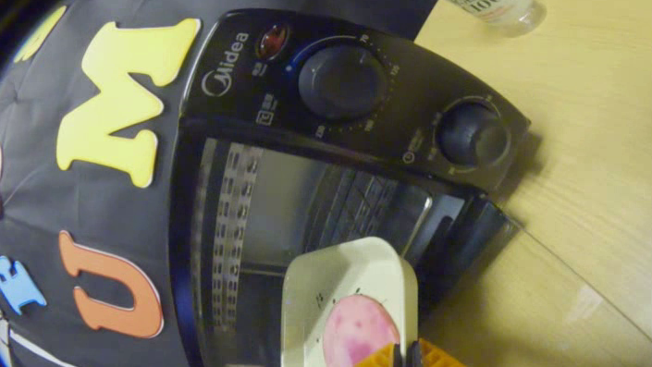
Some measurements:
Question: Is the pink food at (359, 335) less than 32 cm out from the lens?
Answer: Yes.

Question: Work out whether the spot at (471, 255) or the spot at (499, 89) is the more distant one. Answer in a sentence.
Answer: I'd go with the spot at (499, 89).

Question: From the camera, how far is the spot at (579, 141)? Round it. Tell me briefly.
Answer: About 13 cm from the camera.

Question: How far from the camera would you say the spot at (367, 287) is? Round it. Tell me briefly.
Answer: 17 cm or so.

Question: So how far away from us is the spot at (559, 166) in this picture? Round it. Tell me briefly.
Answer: 15 cm or so.

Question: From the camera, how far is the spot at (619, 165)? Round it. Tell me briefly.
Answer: 10 cm from the camera.

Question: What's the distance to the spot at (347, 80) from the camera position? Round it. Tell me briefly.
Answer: Close to 11 cm.

